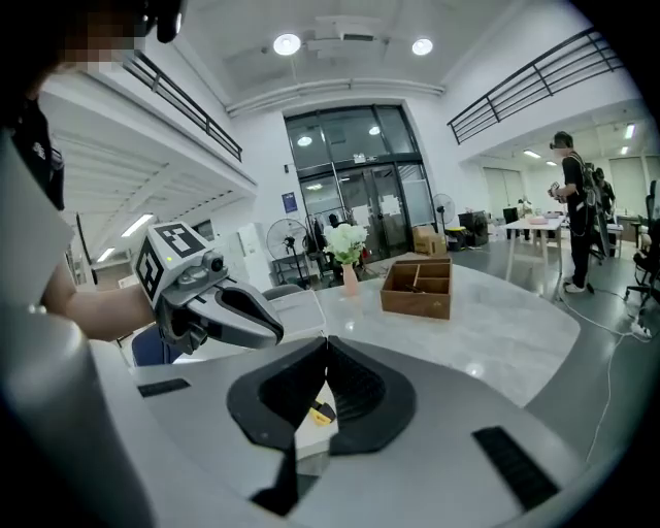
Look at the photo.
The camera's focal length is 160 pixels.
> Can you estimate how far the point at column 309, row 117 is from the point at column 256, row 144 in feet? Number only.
5.5
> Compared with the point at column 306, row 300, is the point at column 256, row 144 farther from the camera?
yes
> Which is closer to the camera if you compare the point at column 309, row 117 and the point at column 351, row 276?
point at column 351, row 276
